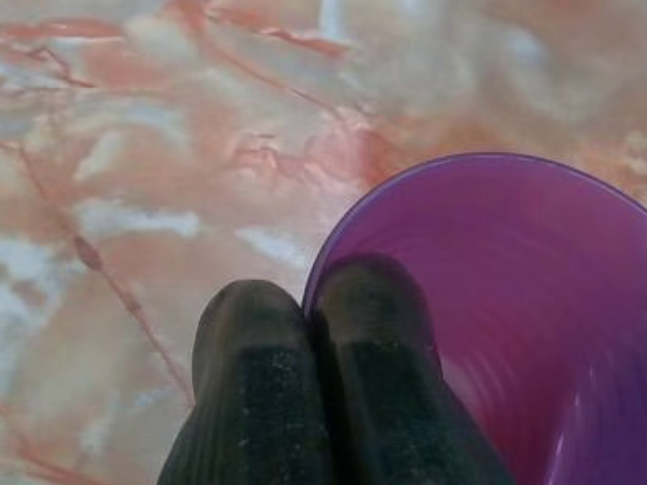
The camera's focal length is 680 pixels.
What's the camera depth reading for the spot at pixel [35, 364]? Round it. 7 in
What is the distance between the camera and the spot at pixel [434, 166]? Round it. 5 in
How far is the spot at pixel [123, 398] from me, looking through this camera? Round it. 7 in
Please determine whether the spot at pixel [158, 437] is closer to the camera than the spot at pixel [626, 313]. no
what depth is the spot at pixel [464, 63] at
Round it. 10 in
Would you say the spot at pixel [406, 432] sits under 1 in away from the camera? no
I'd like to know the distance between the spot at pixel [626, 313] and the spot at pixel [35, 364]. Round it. 6 in
